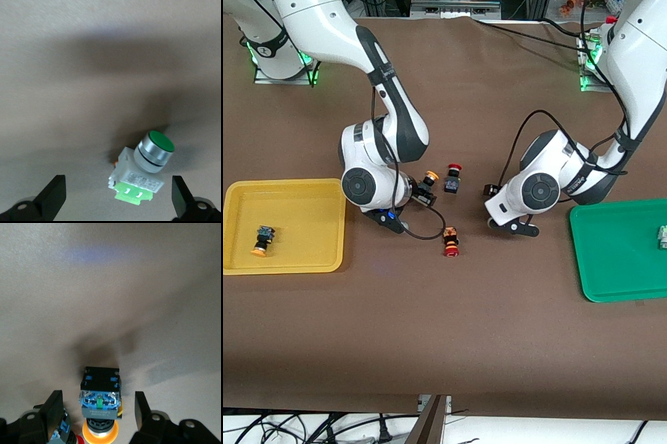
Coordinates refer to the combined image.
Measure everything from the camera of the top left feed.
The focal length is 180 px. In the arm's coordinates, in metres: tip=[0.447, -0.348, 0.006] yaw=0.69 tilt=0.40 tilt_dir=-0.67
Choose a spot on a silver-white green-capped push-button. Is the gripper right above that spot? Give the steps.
Silver-white green-capped push-button: pixel (143, 170)
Going straight down, the gripper lands at: (119, 179)
Offset right in the picture ~ 0.021 m
Offset up in the picture ~ 0.016 m
Picture right, in the arm's axes = (cos(yaw), sin(yaw)) = (cos(0.69), sin(0.69)) = (0.771, 0.637)
Picture up, in the arm's axes = (-sin(yaw), cos(yaw)) = (-0.637, 0.771)
Move = offset right * picture right + offset up * picture up = 0.021 * (0.771, 0.637) + 0.016 * (-0.637, 0.771) = (0.006, 0.026) m
Goal = tip + move = (0.447, -0.348) + (0.006, 0.026) = (0.453, -0.322) m
Length of the move = sqrt(0.006**2 + 0.026**2) = 0.027 m
Lined up (within 0.02 m)? 0.027 >= 0.02, so no
